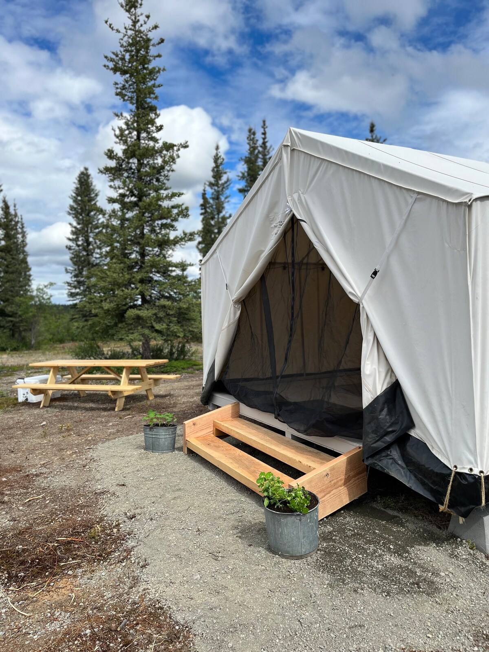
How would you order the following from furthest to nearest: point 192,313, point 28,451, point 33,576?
point 192,313
point 28,451
point 33,576

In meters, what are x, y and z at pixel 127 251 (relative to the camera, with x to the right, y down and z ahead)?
(-2.94, -1.88, 11.21)

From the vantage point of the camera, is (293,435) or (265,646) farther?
(293,435)

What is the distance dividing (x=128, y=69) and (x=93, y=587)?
39.9ft

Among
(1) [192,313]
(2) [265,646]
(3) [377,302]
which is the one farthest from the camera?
(1) [192,313]

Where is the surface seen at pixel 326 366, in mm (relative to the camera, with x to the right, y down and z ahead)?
(696, 347, 3770)

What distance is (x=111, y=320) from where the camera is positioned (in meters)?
10.9

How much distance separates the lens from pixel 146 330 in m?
10.7

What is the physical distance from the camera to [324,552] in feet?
7.73

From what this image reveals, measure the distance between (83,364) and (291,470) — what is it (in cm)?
369

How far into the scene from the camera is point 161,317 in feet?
36.3

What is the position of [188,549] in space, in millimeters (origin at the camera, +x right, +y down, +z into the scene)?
(-304, 1210, 2410)

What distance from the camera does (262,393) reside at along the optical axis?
399 centimetres

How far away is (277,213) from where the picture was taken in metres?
3.64

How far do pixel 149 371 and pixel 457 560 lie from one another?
359 inches

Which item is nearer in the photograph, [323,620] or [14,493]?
[323,620]

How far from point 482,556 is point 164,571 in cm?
161

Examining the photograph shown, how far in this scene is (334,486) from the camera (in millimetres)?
2691

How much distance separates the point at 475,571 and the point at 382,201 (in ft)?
6.55

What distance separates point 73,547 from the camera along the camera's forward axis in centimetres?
248

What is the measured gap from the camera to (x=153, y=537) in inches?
100

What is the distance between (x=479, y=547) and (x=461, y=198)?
1.79 metres
